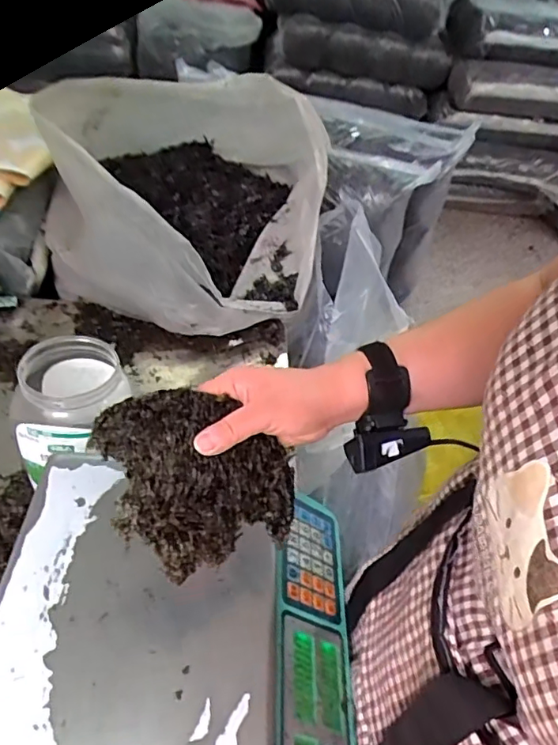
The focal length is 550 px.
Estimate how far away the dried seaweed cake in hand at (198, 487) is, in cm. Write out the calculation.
Opposite edges: (148, 393), (220, 565)
Real size: about 14.4 cm
Apparent size = sqrt((220 - 148)^2 + (565 - 393)^2) = 186 px
Distance from the camera = focal length * real size / apparent size = 550 * 14.4 / 186 = 42.6 cm
